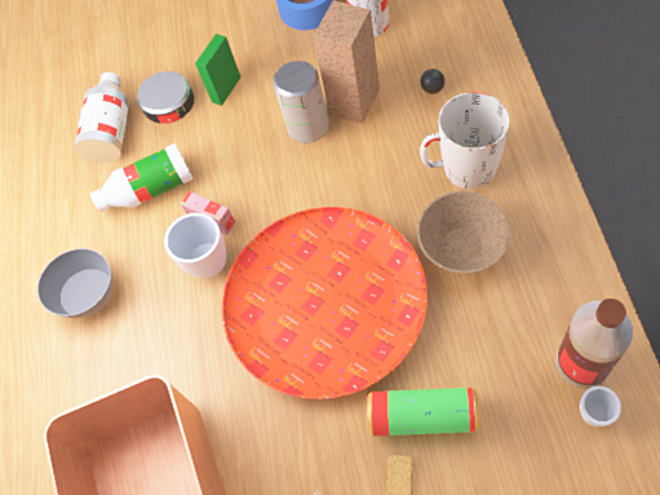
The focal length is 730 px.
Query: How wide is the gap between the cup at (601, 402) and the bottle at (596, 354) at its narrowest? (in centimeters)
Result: 0.7 centimeters
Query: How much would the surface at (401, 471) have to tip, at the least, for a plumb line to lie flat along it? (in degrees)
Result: 90 degrees
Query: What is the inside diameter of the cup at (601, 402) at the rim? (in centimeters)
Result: 3.9 centimeters
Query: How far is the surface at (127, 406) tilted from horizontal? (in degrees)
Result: 90 degrees
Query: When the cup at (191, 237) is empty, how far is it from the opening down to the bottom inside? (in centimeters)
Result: 7.0 centimeters
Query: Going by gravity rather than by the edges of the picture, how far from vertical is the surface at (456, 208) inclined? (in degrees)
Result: 37 degrees
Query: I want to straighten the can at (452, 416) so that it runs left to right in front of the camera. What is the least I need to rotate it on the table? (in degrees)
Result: 0 degrees
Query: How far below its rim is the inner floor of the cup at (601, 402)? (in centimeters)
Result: 3.3 centimeters
